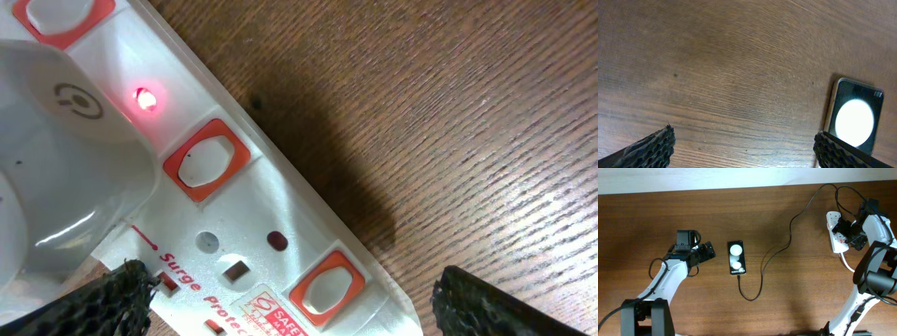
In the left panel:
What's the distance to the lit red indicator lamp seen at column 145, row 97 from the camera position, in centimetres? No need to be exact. approx. 8 centimetres
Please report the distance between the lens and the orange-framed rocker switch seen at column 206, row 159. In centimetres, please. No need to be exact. approx. 9 centimetres
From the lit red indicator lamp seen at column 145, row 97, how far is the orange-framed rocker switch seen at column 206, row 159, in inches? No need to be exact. approx. 1 inch
